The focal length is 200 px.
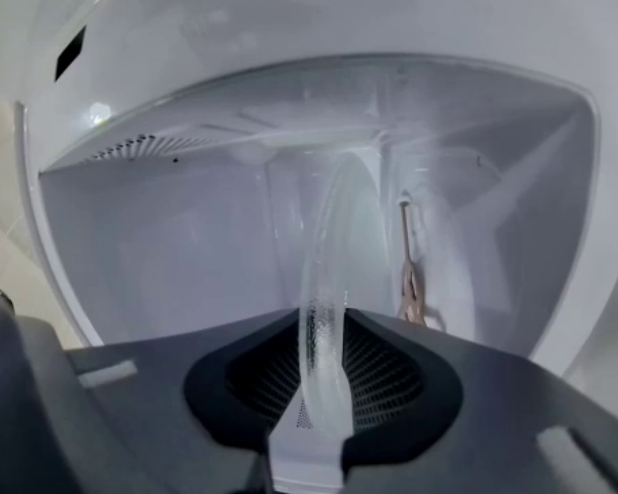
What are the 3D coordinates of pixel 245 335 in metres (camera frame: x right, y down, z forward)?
(-0.024, 0.034, 0.075)

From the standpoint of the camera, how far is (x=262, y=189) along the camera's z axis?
29.1cm

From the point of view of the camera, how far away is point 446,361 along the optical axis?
0.177 ft

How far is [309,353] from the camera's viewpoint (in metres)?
0.104

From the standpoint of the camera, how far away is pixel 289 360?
93mm

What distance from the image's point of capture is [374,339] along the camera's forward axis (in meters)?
0.079

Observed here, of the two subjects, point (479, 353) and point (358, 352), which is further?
point (358, 352)

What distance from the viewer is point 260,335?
0.254ft

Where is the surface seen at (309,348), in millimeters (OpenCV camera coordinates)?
(0, 53, 104)

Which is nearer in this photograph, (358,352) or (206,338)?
(206,338)

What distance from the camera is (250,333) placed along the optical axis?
0.078 m

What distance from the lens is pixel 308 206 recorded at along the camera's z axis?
1.001 feet

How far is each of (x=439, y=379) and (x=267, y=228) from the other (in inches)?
11.46

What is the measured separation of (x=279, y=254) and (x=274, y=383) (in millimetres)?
260

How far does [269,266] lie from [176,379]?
28.0 centimetres

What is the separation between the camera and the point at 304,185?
0.295 meters

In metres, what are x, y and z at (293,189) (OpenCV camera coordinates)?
(-0.024, -0.085, 0.298)

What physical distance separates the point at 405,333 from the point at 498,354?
35mm
